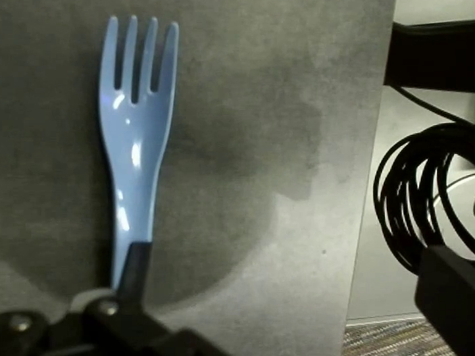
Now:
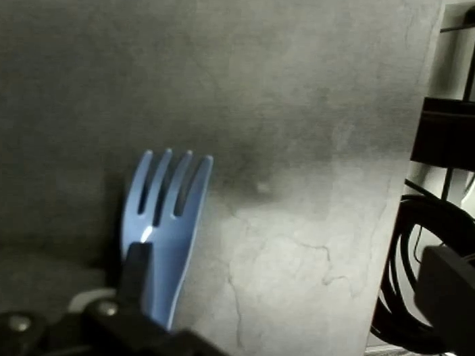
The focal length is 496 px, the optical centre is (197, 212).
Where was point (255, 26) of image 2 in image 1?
out of view
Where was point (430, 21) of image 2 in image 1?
out of view
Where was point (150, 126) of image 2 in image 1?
[111, 3]
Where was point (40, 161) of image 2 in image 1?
[8, 38]
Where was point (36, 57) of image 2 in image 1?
out of view
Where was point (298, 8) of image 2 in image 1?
out of view
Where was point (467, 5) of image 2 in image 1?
out of view
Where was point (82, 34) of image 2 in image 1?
out of view
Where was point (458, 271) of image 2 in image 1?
on the gripper
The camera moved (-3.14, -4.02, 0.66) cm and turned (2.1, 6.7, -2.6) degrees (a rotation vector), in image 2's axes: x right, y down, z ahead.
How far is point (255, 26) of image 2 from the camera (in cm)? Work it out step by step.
Same point in image 1: out of view, so can't triangulate
Depth ≈ 17.0 cm
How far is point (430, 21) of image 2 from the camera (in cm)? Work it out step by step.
Same point in image 1: out of view, so can't triangulate
Depth ≈ 19.6 cm
